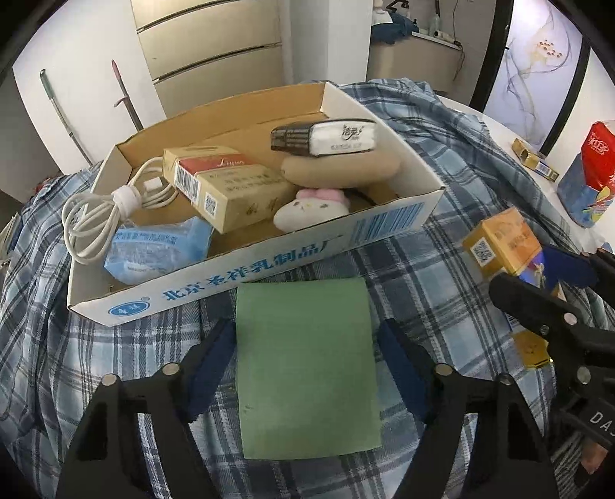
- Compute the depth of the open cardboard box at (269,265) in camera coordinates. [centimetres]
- The camera sees the open cardboard box at (269,265) at a depth of 12.2cm.
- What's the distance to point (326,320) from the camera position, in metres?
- Seen from the camera, point (326,320) lies at a depth of 0.116m.
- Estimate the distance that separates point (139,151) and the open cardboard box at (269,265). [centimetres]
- Between point (139,151) and the open cardboard box at (269,265), the distance is 20.5cm.
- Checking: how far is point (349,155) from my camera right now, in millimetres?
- Along the camera's viewing axis, point (349,155) is 126mm out.
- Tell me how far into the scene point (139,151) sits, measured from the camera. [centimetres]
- The z-distance from the camera to point (139,151) is 18.3cm.
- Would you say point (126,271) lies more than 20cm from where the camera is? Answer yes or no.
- no
